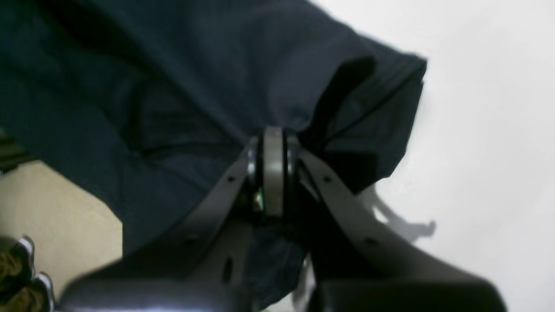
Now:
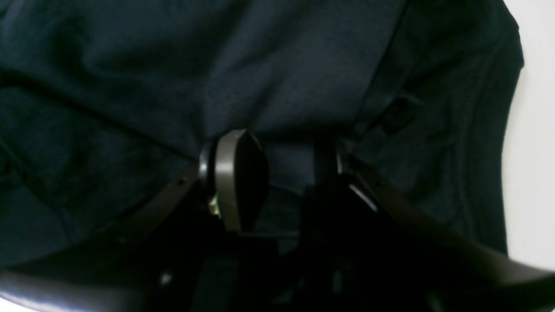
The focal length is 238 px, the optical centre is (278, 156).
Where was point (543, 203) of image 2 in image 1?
[433, 178]
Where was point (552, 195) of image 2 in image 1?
[440, 177]
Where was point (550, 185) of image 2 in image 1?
[442, 171]
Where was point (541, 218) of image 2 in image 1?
[428, 186]
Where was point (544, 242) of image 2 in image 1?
[423, 199]
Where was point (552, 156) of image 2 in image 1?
[450, 156]
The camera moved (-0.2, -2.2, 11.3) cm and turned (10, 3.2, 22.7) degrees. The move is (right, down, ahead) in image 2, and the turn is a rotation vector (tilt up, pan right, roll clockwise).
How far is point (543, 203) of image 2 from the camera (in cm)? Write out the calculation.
Same point in image 1: (433, 178)
Lens distortion: too large to triangulate
Depth ≈ 13.3 cm
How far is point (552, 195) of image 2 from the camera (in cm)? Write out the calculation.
Same point in image 1: (440, 177)
Lens distortion: too large to triangulate
Depth ≈ 13.2 cm
